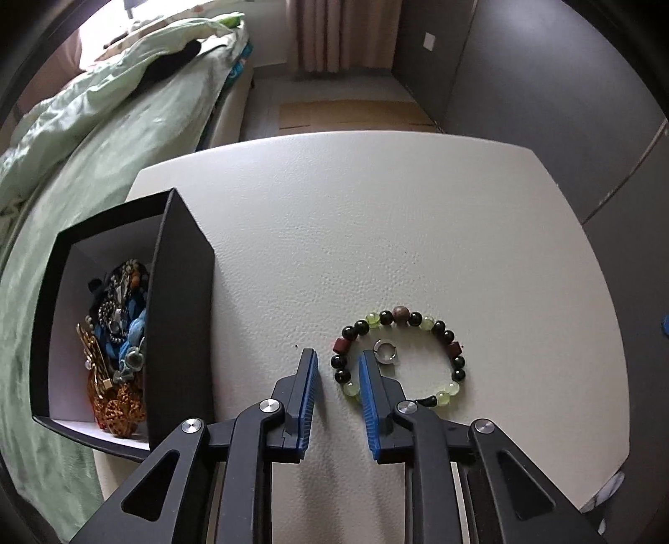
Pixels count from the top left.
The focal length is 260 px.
Between the point at (529, 445) and the point at (477, 192), the one that lies farther from the camera is the point at (477, 192).
Along the camera's viewing axis, the point at (510, 247) is 15.0 cm out.
The camera is separated from the point at (385, 214) by 15.6 cm.
The scene depth at the point at (305, 190) is 16.2 cm.
Along the camera's viewing axis, the point at (461, 176) is 17.4 cm out.
In this image, the depth of the point at (405, 210) is roughly 15.7 cm.
